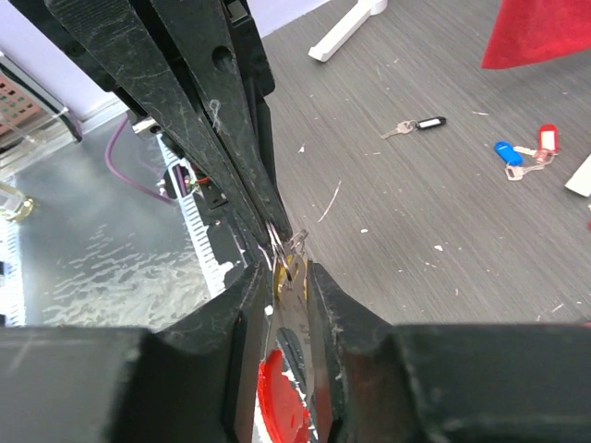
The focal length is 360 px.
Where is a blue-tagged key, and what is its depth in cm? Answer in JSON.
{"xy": [503, 148], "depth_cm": 53.3}
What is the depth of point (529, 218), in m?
0.488
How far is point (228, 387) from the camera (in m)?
0.064
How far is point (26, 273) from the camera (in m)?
0.677
